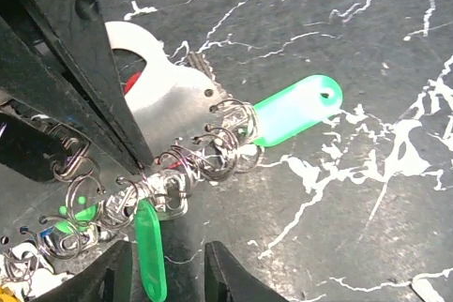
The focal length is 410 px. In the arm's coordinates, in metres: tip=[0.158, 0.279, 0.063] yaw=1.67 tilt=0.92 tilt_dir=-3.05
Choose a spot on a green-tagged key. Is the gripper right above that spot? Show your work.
Green-tagged key: pixel (307, 103)
Spot straight below the gripper: (169, 241)
Offset right in the picture ≈ 0.067 m
Offset up in the picture ≈ 0.067 m
Picture right, in the arm's axes = (cos(yaw), sin(yaw)) = (cos(1.67), sin(1.67)) = (-0.099, 0.995)
Picture up, in the arm's axes = (-sin(yaw), cos(yaw)) = (-0.995, -0.099)
Move = offset right · picture right + offset up · picture up = 0.067 · (-0.099, 0.995) + 0.067 · (-0.995, -0.099) = (-0.073, 0.060) m
Target = tip + move = (0.158, 0.279) + (-0.073, 0.060) = (0.085, 0.339) m
Length of the move = √((-0.073)² + 0.060²) = 0.094 m
Lined up (within 0.02 m)? 0.094 ≥ 0.02, so no
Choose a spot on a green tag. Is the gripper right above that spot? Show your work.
Green tag: pixel (146, 218)
Spot straight below the gripper: (169, 241)
Offset right in the picture ≈ -0.010 m
Offset up in the picture ≈ 0.012 m
Picture right, in the arm's axes = (cos(yaw), sin(yaw)) = (cos(1.67), sin(1.67)) = (-0.099, 0.995)
Picture up, in the arm's axes = (-sin(yaw), cos(yaw)) = (-0.995, -0.099)
Move = offset right · picture right + offset up · picture up = -0.010 · (-0.099, 0.995) + 0.012 · (-0.995, -0.099) = (-0.011, -0.011) m
Target = tip + move = (0.158, 0.279) + (-0.011, -0.011) = (0.147, 0.268) m
Length of the move = √((-0.011)² + (-0.011)²) = 0.016 m
Lined up (within 0.02 m)? 0.016 < 0.02, so yes
